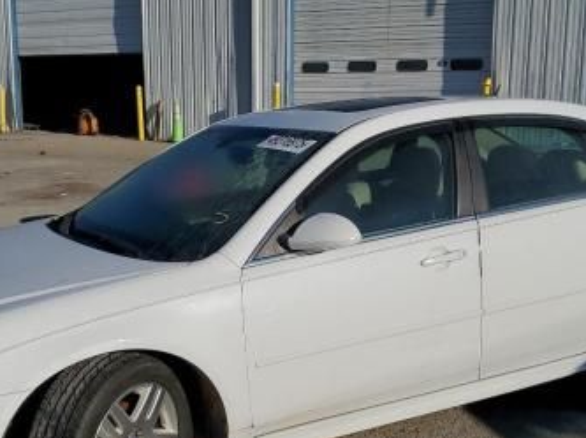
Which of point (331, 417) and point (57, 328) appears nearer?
point (57, 328)

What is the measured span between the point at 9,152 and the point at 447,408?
15459 mm

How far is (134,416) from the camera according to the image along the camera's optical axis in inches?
124

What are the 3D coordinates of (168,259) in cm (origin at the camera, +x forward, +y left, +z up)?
(339, 47, -15)

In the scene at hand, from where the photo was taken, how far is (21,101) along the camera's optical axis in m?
23.6

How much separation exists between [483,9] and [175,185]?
563 inches

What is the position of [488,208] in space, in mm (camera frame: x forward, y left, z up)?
(3950, -830, 43)

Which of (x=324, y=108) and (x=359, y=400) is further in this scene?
(x=324, y=108)

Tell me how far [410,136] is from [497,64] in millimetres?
13741

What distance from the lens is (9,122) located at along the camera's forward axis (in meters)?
23.0

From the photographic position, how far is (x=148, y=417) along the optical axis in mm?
3165

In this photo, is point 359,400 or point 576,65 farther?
point 576,65

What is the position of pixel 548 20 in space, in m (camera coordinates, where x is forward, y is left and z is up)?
(16.55, -4.48, 3.49)

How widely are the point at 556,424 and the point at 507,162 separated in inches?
49.4

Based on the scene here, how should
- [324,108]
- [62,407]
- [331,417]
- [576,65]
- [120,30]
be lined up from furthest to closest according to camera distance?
[120,30]
[576,65]
[324,108]
[331,417]
[62,407]

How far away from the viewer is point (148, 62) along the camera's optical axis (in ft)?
68.9

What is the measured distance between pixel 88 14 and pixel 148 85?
7.88 ft

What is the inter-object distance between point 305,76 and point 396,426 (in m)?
15.4

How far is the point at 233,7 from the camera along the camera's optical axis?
19.5 metres

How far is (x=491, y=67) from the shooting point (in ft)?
56.3

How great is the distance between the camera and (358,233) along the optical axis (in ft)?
11.1

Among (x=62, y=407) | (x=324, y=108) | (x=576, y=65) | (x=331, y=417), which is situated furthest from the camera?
(x=576, y=65)

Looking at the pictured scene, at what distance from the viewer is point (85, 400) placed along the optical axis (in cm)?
296
